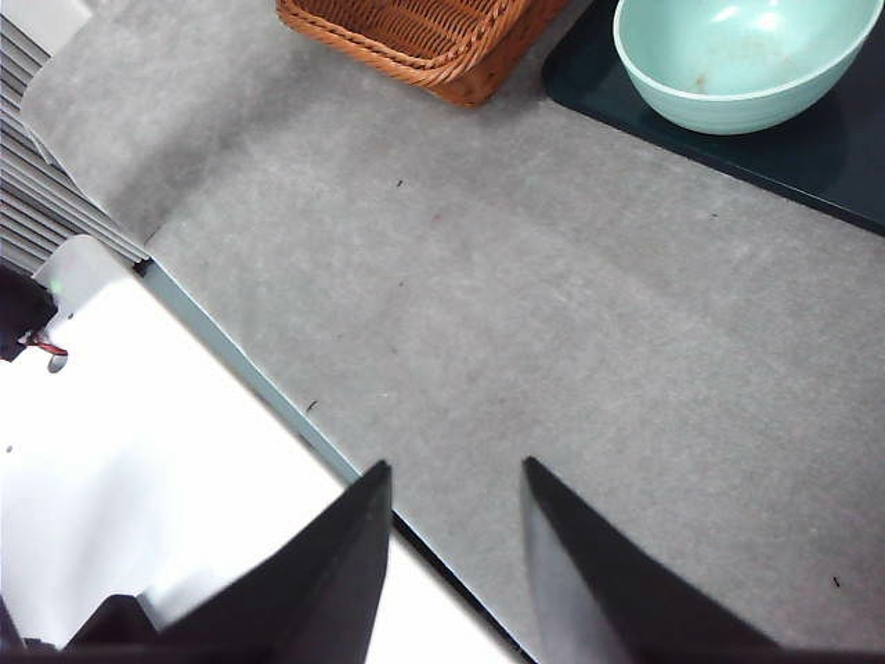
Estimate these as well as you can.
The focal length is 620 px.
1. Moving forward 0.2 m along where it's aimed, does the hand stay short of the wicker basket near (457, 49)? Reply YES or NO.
YES
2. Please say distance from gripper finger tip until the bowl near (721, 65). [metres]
0.332 m
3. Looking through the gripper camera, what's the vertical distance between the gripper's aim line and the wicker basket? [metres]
0.092 m up
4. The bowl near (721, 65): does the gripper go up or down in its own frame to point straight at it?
up
